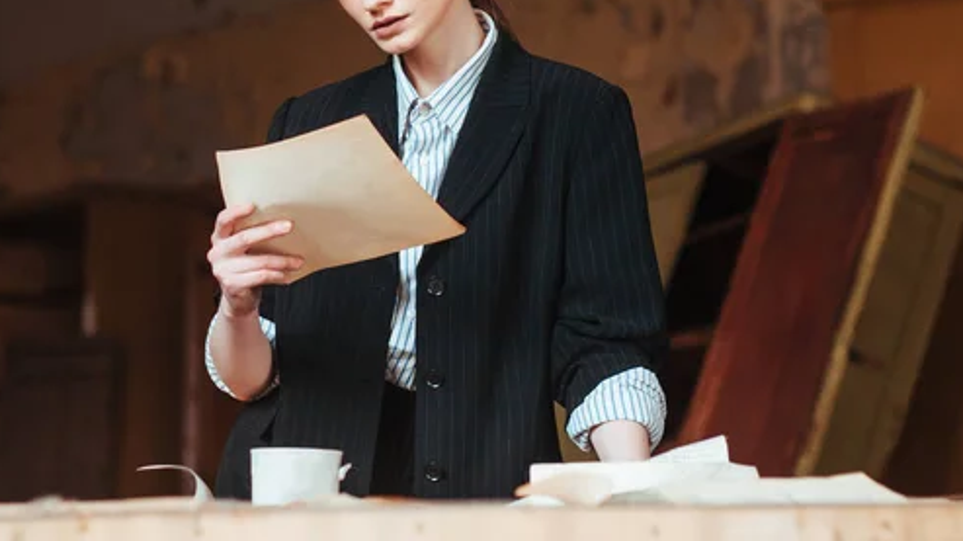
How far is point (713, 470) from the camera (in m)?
2.58
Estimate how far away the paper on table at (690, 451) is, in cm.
276.0
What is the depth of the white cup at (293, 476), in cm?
274.3
